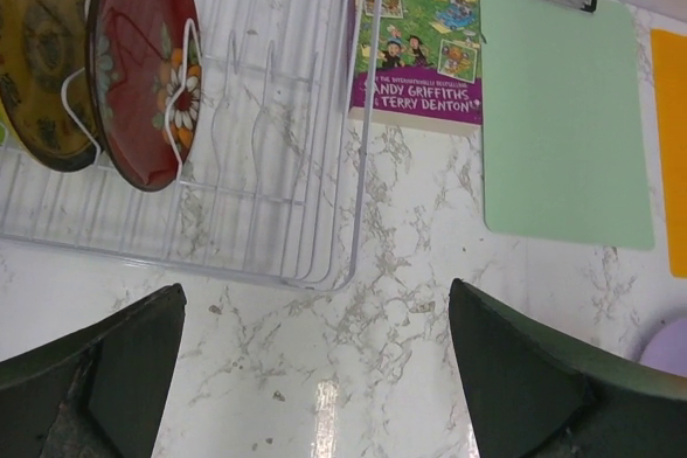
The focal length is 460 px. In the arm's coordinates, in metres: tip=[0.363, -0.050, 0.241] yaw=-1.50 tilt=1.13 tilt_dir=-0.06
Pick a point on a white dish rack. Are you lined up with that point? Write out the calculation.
White dish rack: pixel (262, 208)
Going straight down, the gripper lands at: (240, 325)
Offset right in the picture ~ 0.014 m
Offset up in the picture ~ 0.097 m
Picture right, in the arm's axes = (cos(yaw), sin(yaw)) = (cos(-1.50), sin(-1.50)) = (0.071, -0.997)
Picture up, in the arm's axes = (-sin(yaw), cos(yaw)) = (0.997, 0.071)
Move = offset right * picture right + offset up * picture up = 0.014 * (0.071, -0.997) + 0.097 * (0.997, 0.071) = (0.098, -0.007) m
New position = tip + move = (0.363, -0.050) + (0.098, -0.007) = (0.461, -0.057) m
Length of the move = sqrt(0.098**2 + (-0.007)**2) = 0.098 m
Lined up (within 0.02 m)? 0.098 >= 0.02, so no
